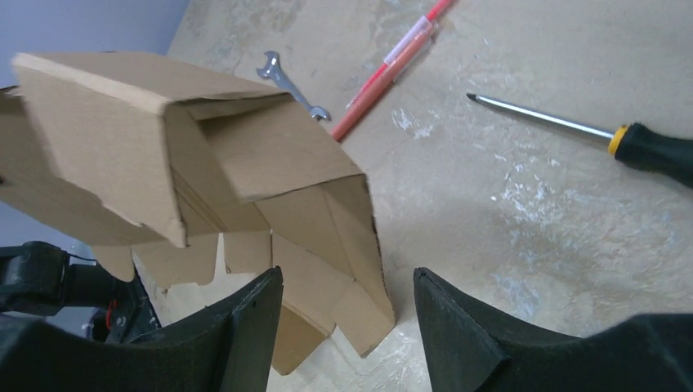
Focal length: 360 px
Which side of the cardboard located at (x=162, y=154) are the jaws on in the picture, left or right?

right

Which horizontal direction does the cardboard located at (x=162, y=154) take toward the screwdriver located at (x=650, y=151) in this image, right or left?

right

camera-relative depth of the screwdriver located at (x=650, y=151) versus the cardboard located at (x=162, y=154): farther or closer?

farther

